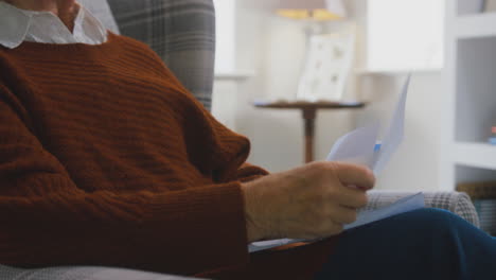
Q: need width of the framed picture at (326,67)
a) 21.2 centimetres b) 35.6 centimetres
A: a)
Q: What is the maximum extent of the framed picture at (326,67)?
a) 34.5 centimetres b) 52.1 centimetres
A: a)
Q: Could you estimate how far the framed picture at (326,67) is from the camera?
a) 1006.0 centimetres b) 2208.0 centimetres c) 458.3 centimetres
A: c)
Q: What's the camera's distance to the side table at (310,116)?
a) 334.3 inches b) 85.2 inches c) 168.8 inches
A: c)
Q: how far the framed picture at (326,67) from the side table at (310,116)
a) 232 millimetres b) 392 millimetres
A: b)
